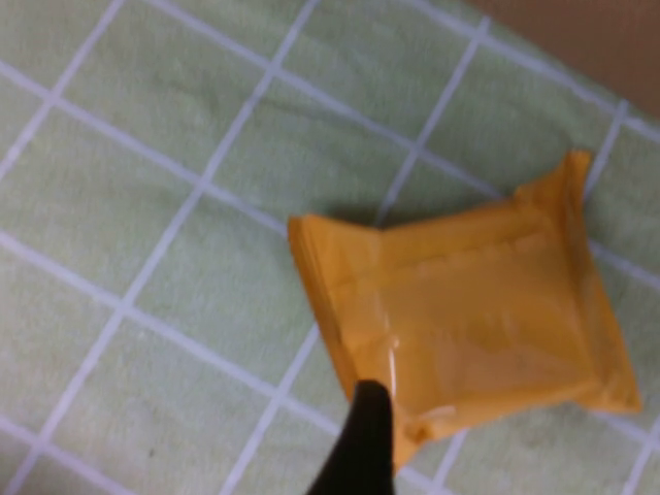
Depth reading at the spot at pixel (x=305, y=100)? Round it. 20 cm
The spot at pixel (x=187, y=457) and the spot at pixel (x=305, y=100): distance? Round it. 11 cm
Q: distance between the spot at pixel (x=262, y=375) and the spot at pixel (x=522, y=153)? Round it. 11 cm
depth from camera for the spot at pixel (x=527, y=446)
Round it. 19 cm
Taking depth into account, what's the distance between the spot at pixel (x=527, y=446) and the spot at pixel (x=414, y=391)? Round it. 4 cm
Where along the depth axis is the spot at pixel (x=262, y=375), counting from the camera? Round it. 18 cm
Let me know the depth of the spot at pixel (x=187, y=457). Round it. 18 cm
